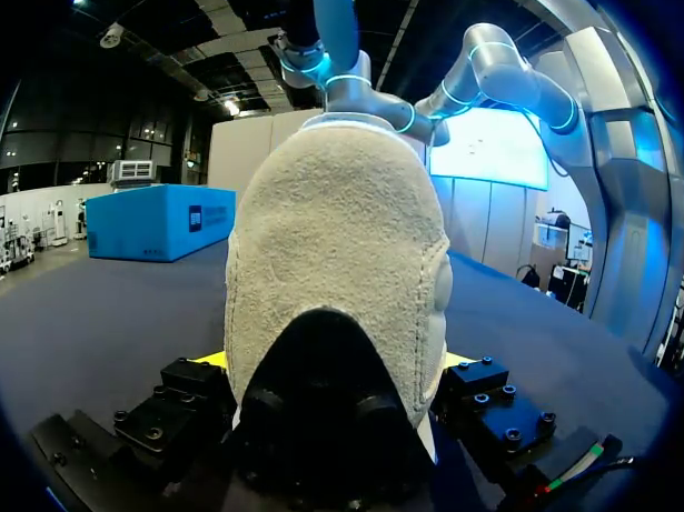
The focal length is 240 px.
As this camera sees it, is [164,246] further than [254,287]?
Yes

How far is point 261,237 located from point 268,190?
1.3cm

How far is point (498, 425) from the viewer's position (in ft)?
0.13

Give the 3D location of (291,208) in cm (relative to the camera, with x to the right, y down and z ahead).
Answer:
(-1.3, -1.3, 6.1)

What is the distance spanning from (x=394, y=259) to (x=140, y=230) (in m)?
0.47

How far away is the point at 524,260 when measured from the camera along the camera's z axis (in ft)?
7.20

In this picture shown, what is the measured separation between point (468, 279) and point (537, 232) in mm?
2875

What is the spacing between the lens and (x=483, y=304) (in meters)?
0.25

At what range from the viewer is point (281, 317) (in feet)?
0.19

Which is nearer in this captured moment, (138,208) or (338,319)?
(338,319)

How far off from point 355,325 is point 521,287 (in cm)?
40.6

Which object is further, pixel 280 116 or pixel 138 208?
pixel 280 116

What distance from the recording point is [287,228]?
61 millimetres

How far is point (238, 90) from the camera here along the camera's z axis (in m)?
4.43

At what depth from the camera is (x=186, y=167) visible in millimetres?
4764

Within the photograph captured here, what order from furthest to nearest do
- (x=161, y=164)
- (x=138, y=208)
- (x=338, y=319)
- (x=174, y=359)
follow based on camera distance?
1. (x=161, y=164)
2. (x=138, y=208)
3. (x=174, y=359)
4. (x=338, y=319)

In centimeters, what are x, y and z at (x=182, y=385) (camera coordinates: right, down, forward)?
(-5.2, 4.3, 5.5)

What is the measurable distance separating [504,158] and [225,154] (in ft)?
9.14

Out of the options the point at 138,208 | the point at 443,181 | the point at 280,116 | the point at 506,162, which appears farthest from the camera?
the point at 280,116

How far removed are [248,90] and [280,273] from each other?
6551mm

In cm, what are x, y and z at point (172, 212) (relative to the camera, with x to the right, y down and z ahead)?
(-30.2, -7.9, 33.7)

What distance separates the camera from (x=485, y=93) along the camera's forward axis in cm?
33.2

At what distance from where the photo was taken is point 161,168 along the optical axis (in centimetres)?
428.6
